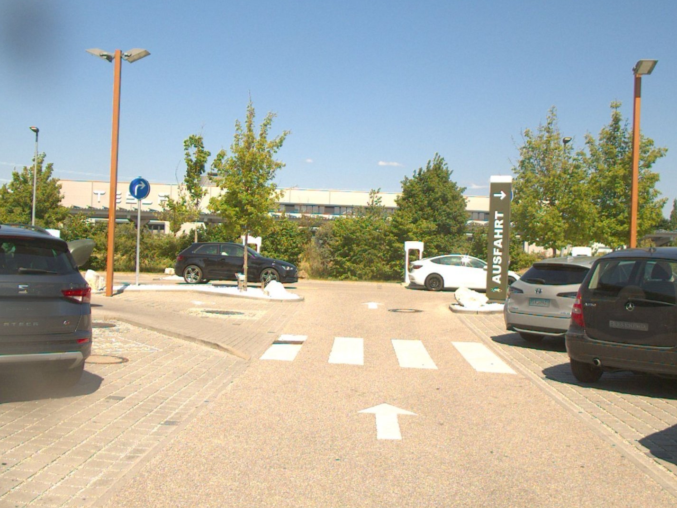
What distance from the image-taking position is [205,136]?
3390 cm

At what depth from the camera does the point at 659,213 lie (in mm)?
20416

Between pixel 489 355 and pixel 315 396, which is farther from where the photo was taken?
pixel 489 355

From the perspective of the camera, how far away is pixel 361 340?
12926 mm

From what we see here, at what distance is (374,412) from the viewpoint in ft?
23.9

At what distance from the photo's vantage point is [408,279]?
108 feet

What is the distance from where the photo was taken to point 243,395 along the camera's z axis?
801 cm

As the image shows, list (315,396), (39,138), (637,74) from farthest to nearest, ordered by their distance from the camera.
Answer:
(39,138)
(637,74)
(315,396)

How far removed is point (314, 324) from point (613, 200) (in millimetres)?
9583

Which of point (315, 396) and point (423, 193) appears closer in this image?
point (315, 396)

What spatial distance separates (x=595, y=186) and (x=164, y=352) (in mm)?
14060

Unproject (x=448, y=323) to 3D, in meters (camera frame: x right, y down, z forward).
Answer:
(2.17, 1.31, 15.32)

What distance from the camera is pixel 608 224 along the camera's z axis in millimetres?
20215

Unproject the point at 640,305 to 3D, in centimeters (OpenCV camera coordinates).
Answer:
(330, 54, 854)

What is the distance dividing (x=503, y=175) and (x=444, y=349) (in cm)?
1030

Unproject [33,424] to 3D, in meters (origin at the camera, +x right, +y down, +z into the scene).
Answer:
(-2.57, 1.37, 6.35)

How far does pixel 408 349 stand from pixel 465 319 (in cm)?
441

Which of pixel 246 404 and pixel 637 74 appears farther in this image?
pixel 637 74

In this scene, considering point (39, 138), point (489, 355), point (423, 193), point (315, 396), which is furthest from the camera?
point (423, 193)

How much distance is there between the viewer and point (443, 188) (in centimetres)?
3760

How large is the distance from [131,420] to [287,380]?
8.08ft

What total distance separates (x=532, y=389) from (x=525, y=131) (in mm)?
13082

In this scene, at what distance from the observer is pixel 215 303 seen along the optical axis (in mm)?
18626
